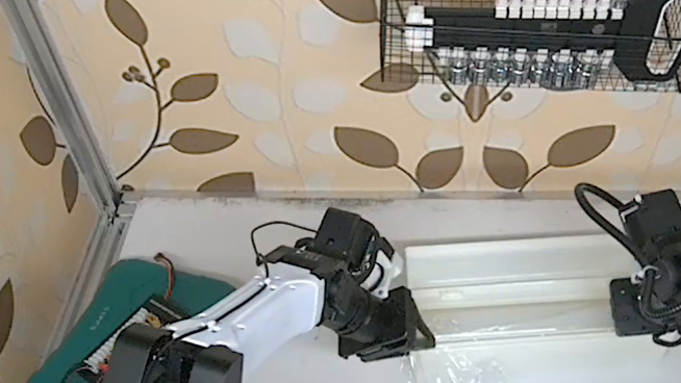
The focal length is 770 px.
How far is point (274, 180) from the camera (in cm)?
124.4
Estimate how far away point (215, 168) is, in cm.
123.4
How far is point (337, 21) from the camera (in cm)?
102.3
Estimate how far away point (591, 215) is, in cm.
81.2
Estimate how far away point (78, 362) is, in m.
0.962
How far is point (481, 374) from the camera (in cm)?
95.3
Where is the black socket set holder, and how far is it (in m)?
(647, 30), 0.855 m
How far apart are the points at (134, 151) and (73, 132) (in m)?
0.093
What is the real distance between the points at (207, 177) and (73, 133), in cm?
20.7
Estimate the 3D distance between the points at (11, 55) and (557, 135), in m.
0.771
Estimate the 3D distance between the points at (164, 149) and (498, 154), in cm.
52.1
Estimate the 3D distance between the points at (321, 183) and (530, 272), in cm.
41.2
